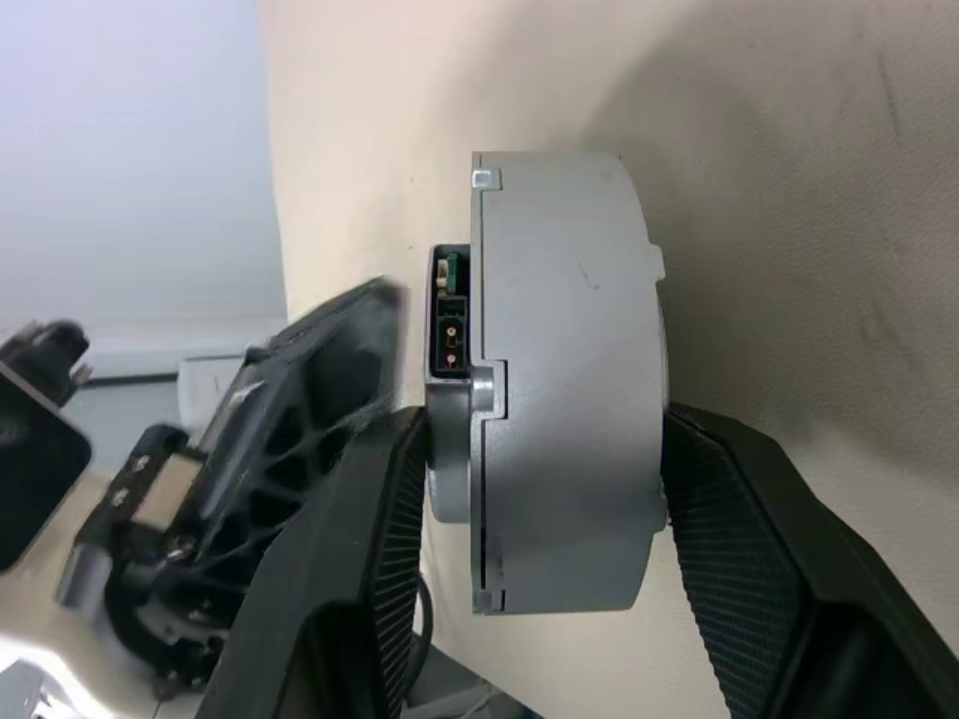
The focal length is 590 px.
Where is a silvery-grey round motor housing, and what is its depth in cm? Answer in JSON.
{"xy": [547, 378], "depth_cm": 8.2}
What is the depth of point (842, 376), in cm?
9.2
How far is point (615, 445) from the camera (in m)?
0.081
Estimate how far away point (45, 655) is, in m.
0.114
